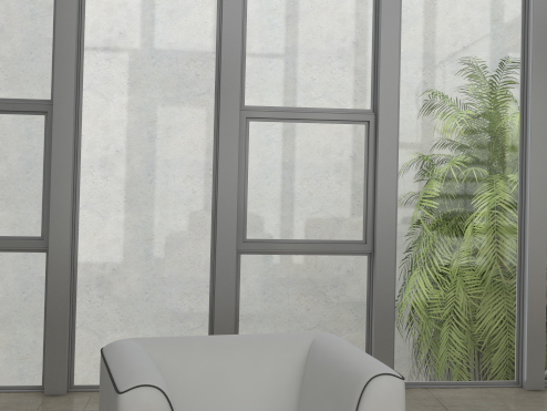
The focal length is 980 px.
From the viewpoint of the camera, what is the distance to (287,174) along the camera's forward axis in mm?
5727

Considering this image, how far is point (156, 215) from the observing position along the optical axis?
5.69 meters

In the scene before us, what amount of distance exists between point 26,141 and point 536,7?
305 cm

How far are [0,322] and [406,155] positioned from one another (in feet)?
8.16

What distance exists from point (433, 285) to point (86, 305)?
6.56 ft

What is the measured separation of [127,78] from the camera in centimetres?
564

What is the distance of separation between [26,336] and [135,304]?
62 cm

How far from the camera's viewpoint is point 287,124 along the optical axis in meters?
5.71

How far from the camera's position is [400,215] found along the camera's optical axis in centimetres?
578

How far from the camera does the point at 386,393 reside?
9.26 feet

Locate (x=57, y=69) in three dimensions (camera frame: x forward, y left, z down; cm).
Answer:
(551, 119, -76)

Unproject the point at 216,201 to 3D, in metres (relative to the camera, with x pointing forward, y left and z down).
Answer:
(5.67, 0.32, -0.03)

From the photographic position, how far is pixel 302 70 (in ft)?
18.7

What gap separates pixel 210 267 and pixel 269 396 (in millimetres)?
2483

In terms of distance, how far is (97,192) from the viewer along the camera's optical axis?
5.66 meters

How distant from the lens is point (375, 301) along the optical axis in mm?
5676

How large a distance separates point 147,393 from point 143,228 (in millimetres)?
3066

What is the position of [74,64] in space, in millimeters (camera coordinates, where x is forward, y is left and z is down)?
(5509, 1099, -783)
